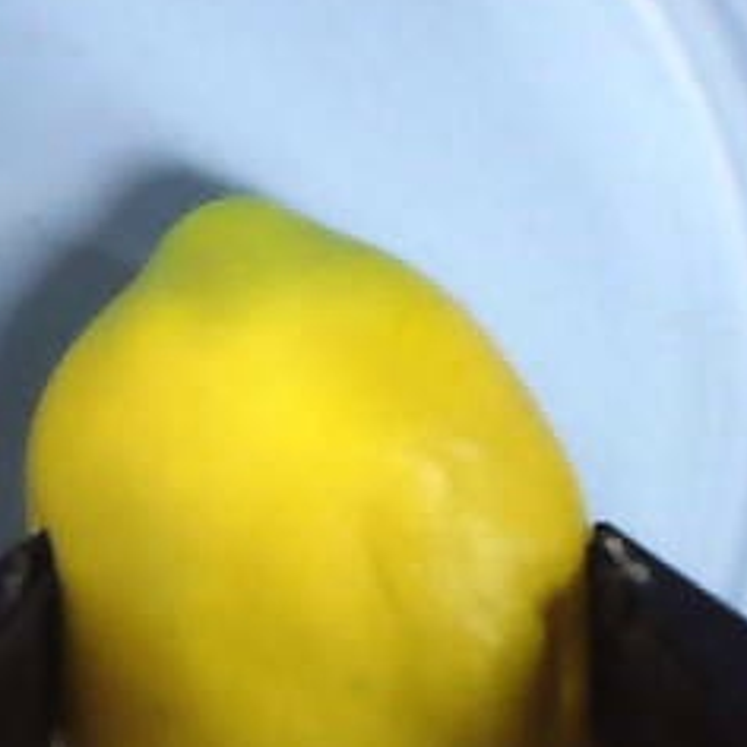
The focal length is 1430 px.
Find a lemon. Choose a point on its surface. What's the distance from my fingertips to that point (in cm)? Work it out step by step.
Where the fingertips would meet: pixel (323, 577), depth ≈ 13.3 cm
Lemon: pixel (311, 504), depth ≈ 11.4 cm
Ahead = object depth − fingertip depth = 11.4 − 13.3 = -1.9 cm
Right of the fingertips ≈ -0.1 cm
Down from the fingertips ≈ -1.0 cm
Total distance = √(ahead² + right² + down²) = √((-1.9)² + (-0.1)² + (-1.0)²) = 2.1 cm
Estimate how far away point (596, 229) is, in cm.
18.9
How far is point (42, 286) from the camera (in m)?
0.170
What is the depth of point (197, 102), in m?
0.173
